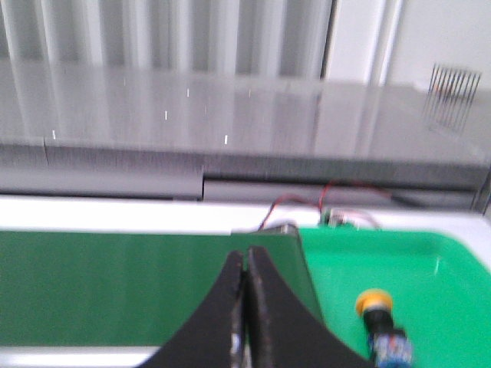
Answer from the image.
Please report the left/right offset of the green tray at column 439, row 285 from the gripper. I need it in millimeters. 235 mm to the right.
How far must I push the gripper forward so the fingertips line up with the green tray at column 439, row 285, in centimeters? Approximately 29.4 cm.
